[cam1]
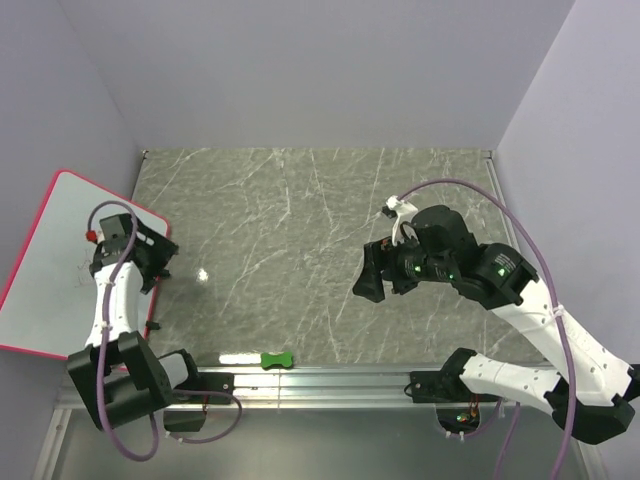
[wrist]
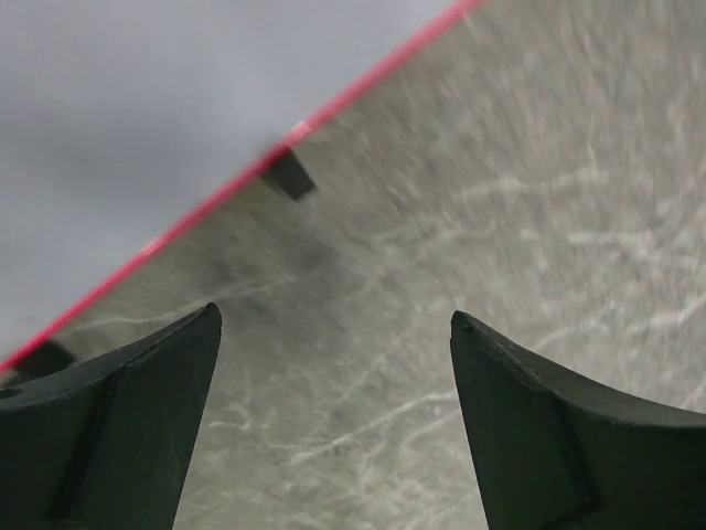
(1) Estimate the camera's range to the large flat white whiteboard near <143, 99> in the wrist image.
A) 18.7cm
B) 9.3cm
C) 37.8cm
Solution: A
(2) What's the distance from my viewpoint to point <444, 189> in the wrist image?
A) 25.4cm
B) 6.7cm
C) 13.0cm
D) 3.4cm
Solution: A
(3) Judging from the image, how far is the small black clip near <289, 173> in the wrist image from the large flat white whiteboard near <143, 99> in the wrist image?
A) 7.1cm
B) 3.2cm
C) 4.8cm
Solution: A
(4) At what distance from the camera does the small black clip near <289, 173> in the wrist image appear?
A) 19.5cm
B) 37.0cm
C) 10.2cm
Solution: A
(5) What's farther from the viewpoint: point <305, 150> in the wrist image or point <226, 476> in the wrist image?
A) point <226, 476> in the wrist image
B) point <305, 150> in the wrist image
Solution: A
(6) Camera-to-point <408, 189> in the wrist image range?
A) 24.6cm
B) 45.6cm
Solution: A
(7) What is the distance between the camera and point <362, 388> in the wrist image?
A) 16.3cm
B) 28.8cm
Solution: B
